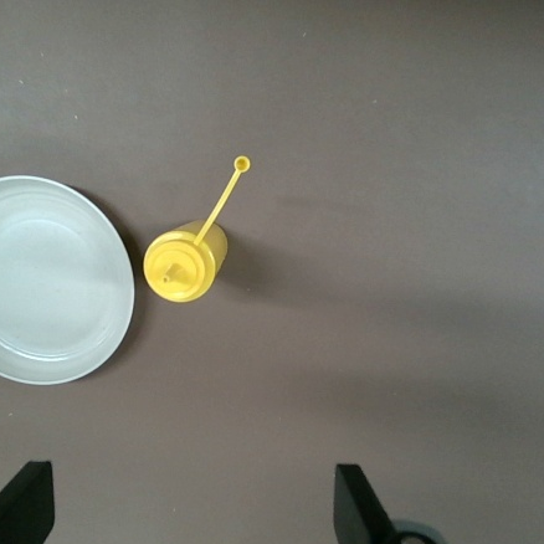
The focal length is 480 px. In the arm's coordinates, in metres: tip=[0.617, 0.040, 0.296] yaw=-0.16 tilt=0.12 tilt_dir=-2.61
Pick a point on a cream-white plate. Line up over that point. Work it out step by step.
Cream-white plate: at (32, 276)
Where the gripper would land: (244, 303)
Gap right in the image ≈ -0.204 m
Gap up in the image ≈ 0.027 m
Image right, in the arm's axes = (cos(yaw), sin(yaw)) = (cos(-0.16), sin(-0.16)) = (0.987, -0.159)
Image up, in the arm's axes = (-sin(yaw), cos(yaw)) = (0.159, 0.987)
Move = gap right · image right + gap up · image up = -0.204 · (0.987, -0.159) + 0.027 · (0.159, 0.987) = (-0.197, 0.059) m
New position = tip + move = (0.617, 0.040) + (-0.197, 0.059) = (0.420, 0.099) m
Length of the move = √((-0.197)² + 0.059²) = 0.206 m
Lined up before moving (within 0.02 m)? 0.206 ≥ 0.02, so no
